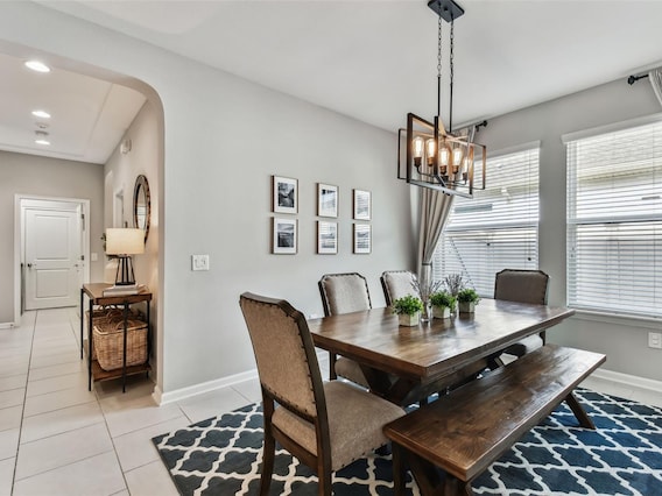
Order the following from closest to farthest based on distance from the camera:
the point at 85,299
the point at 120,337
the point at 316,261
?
the point at 120,337
the point at 316,261
the point at 85,299

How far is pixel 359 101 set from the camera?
3.52 meters

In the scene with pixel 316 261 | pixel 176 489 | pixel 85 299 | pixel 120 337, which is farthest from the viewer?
pixel 85 299

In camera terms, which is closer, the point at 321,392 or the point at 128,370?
the point at 321,392

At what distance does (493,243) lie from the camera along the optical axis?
3.95 metres

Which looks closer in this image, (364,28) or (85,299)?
(364,28)

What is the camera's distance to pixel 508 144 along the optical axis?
3.78m

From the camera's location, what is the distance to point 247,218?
3077 mm

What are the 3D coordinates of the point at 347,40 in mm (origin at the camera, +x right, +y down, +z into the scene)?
(124, -1502, 2472)

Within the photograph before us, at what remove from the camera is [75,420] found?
2348mm

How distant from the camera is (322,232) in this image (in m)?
3.63

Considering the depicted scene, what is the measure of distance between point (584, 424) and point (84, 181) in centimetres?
732

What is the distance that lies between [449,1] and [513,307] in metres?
2.15

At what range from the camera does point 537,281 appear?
2.99 m

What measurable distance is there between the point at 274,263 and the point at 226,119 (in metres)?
1.34

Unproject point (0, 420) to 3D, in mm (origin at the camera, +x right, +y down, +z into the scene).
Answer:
(-2227, 1167, 2347)

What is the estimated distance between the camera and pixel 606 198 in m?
3.11

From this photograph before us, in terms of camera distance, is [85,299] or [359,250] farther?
[85,299]

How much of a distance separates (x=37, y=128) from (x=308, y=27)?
3943 millimetres

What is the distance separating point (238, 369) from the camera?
120 inches

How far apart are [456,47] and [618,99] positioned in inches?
67.4

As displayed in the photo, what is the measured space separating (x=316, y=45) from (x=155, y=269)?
88.6 inches

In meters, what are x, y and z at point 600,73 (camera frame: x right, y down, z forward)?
(2.32, -1.50, 2.91)
